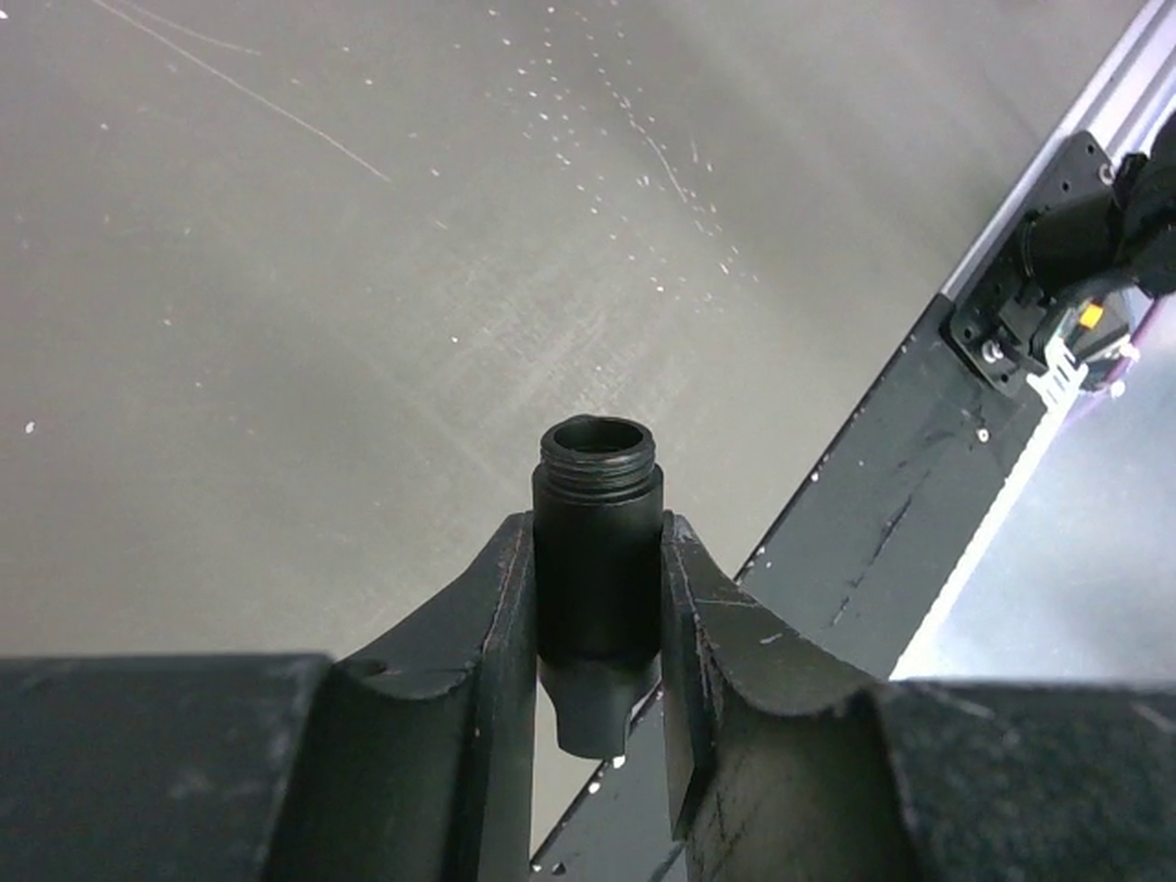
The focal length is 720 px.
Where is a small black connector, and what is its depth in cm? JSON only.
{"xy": [598, 533], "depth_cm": 12.3}
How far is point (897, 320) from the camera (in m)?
0.433
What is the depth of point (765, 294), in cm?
39.9
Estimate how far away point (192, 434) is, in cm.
29.3
